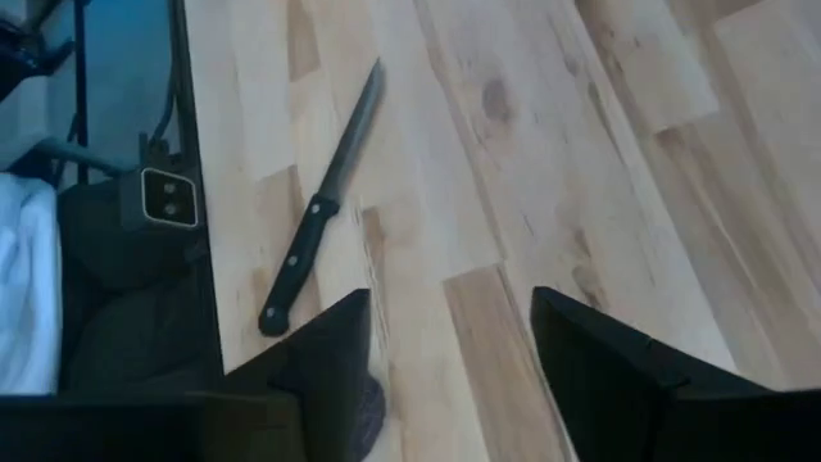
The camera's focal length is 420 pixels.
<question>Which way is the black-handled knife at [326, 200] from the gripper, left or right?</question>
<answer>Easy: left.</answer>
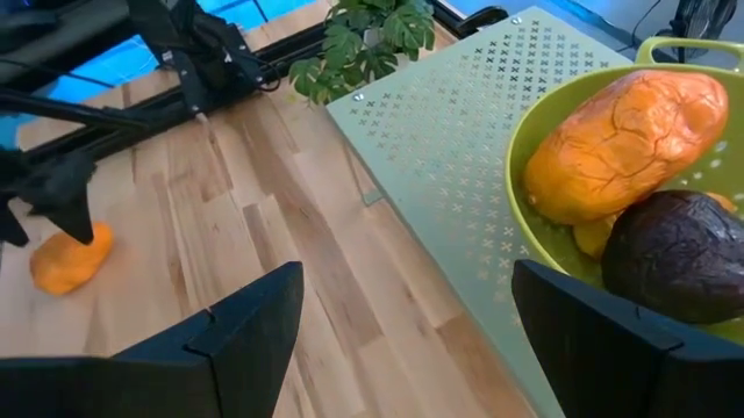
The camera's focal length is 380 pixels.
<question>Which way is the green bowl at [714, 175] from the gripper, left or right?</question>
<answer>Easy: right.</answer>
